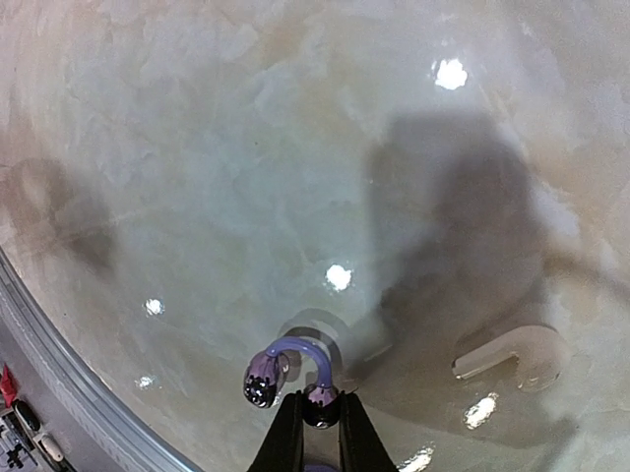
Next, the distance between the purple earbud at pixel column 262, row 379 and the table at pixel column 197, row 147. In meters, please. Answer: roughly 0.072 meters
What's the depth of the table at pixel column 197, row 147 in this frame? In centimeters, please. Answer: roughly 9.8 centimeters
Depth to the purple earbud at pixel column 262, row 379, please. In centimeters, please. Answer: roughly 8.8 centimeters
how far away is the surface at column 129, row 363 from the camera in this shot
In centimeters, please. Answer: roughly 15.2 centimeters
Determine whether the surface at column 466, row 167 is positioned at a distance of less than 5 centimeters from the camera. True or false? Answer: false
